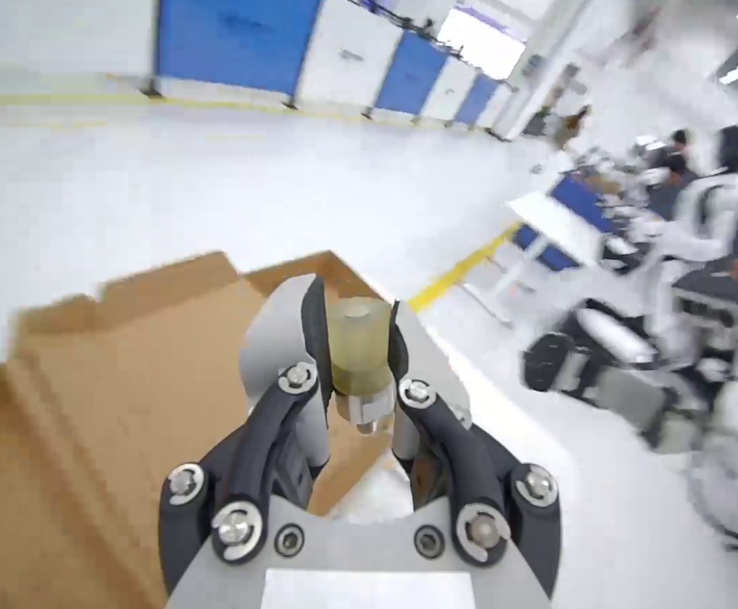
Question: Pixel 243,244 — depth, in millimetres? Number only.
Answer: 1709

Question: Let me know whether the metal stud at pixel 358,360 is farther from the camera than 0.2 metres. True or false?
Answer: False.

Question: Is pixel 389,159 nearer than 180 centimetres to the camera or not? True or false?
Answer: False.

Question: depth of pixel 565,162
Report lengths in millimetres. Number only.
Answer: 6854

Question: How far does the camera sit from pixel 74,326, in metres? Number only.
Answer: 0.345

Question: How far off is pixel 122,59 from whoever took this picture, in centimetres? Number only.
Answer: 215.4

